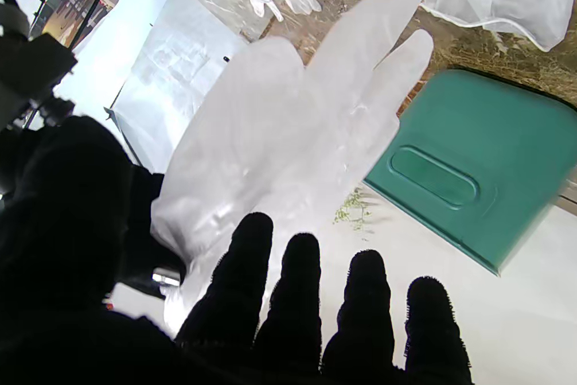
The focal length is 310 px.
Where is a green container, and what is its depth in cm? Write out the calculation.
Pixel: (484, 154)
Edge pixels: (429, 228), (526, 90)
Size in the image = √((526 - 429)² + (228 - 90)²) = 169 px
True size ≈ 14.4 cm
Distance = focal length · true size / size in the image = 310 · 14.4 / 169 = 26.4 cm
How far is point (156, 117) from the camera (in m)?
2.095
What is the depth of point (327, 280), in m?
0.732
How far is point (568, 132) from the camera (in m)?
0.251
